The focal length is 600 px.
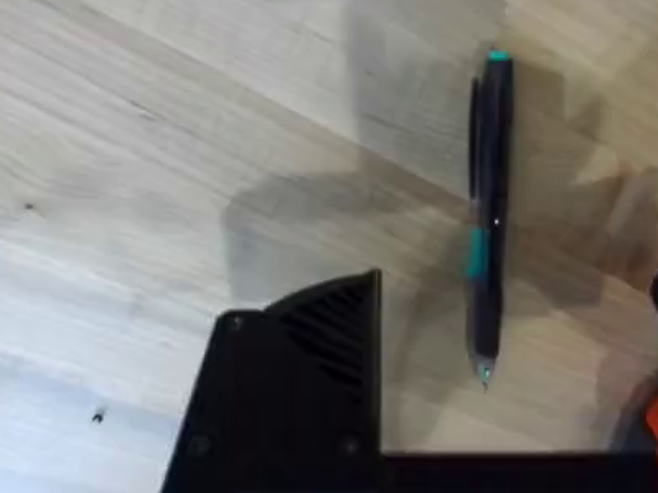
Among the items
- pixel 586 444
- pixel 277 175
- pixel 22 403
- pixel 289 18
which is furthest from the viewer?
pixel 586 444

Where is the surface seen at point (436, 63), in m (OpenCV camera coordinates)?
(0.040, -0.069, 0.222)

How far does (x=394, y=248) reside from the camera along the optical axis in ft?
0.816

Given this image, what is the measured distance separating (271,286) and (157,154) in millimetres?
68

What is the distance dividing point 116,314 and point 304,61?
12.5 cm

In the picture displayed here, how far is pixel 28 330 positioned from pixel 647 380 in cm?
28.1

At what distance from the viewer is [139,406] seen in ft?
0.877

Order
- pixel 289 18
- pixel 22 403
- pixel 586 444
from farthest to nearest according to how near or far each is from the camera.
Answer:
pixel 586 444
pixel 22 403
pixel 289 18

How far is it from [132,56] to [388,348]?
15.5cm

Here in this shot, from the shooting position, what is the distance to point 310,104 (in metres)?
0.225

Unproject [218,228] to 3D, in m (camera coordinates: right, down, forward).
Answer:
(-0.043, -0.007, 0.240)

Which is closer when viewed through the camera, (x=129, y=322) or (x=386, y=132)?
(x=386, y=132)

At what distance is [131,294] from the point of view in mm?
247

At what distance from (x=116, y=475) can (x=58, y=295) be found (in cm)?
9.1

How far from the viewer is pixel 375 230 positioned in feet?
0.804

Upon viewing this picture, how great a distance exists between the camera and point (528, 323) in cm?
26.8

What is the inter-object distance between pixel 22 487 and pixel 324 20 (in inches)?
9.33

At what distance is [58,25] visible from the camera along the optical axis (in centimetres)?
20.9

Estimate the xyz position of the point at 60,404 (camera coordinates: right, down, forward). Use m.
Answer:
(-0.112, 0.066, 0.263)

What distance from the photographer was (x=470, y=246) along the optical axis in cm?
25.1

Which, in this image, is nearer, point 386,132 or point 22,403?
point 386,132

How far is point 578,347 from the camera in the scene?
0.903ft

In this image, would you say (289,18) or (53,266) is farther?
(53,266)
